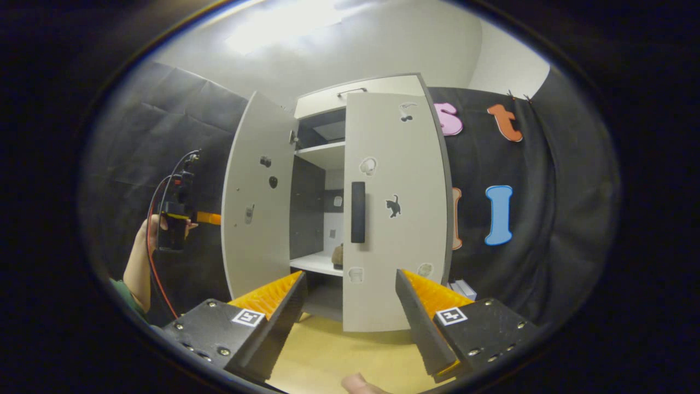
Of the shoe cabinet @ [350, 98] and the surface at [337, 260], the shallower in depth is the shoe cabinet @ [350, 98].
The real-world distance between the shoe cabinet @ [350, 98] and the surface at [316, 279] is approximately 80.9 centimeters.
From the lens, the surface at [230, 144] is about 71.2 centimeters away.
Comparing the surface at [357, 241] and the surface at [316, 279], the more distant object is the surface at [316, 279].
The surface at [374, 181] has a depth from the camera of 40.6 centimeters.
